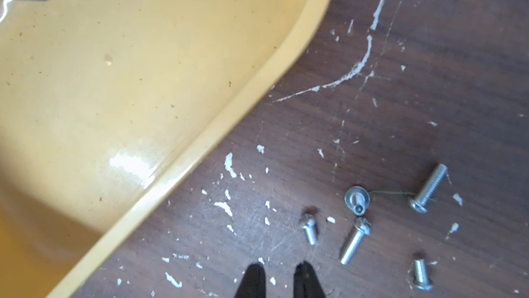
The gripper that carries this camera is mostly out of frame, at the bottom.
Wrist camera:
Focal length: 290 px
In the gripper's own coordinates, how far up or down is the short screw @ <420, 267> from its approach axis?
It's 0.034 m down in the gripper's frame.
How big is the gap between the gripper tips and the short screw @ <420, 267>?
0.084 m, roughly.
